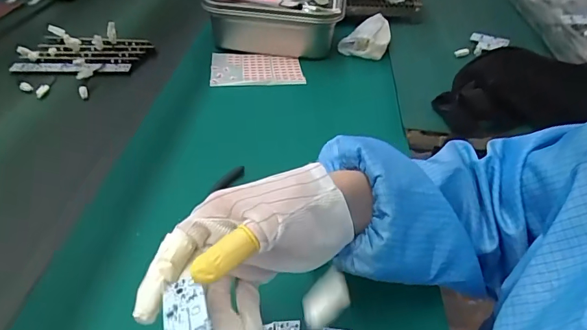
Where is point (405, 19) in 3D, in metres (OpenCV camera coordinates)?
(0.229, -0.298, 0.850)

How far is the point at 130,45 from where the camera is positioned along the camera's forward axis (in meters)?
0.739

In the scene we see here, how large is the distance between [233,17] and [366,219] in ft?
1.691

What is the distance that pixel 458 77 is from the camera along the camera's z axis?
1.973 ft

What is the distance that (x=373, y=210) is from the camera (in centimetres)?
32.0

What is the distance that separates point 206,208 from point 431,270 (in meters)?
0.189

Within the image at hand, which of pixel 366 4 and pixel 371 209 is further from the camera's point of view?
pixel 366 4

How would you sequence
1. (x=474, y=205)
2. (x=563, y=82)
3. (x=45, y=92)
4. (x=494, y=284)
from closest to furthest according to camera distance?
(x=474, y=205) → (x=494, y=284) → (x=563, y=82) → (x=45, y=92)

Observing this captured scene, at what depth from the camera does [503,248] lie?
0.383 metres

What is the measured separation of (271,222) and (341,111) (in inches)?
18.54

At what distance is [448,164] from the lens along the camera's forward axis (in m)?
0.380

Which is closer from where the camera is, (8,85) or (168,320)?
(168,320)

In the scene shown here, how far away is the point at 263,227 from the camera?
25.2cm

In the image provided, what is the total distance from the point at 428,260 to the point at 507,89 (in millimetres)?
368

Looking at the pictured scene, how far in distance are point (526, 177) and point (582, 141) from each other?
58 millimetres

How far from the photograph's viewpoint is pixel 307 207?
269 mm

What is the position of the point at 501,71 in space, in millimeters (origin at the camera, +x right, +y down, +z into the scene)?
(292, -131, 589)

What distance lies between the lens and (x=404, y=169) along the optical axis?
33.2cm

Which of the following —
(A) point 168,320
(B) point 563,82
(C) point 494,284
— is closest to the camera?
(A) point 168,320

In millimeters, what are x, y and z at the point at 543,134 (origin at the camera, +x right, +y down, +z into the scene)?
(219, -27, 371)

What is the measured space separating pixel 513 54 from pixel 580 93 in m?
0.101

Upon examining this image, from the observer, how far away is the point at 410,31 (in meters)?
0.848

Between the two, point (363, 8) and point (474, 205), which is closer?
point (474, 205)
